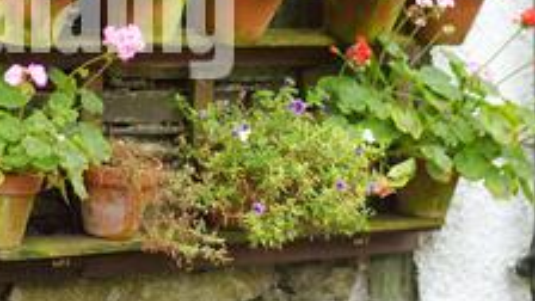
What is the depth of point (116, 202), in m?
2.990
